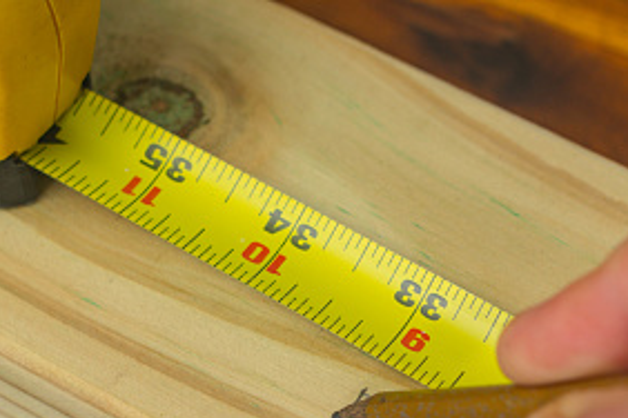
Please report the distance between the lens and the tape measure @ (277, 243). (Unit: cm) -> 32.0
